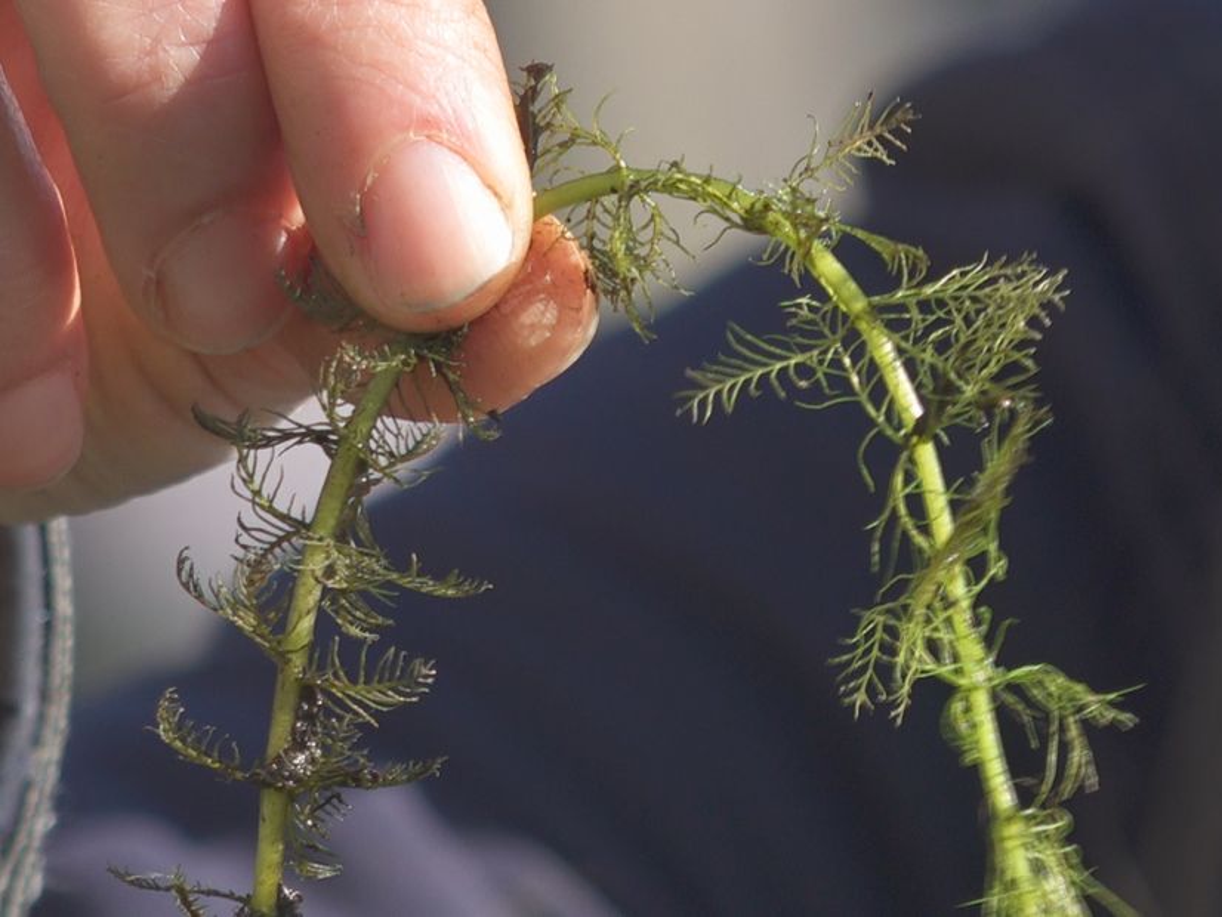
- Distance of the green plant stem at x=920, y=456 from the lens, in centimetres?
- Depth: 15.7 centimetres.
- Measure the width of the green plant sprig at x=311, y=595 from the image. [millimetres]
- Roughly 20 millimetres.
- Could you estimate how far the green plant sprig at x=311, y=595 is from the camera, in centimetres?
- 15.8 centimetres, roughly.
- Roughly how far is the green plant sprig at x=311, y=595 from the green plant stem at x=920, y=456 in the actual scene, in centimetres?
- approx 4.0 centimetres
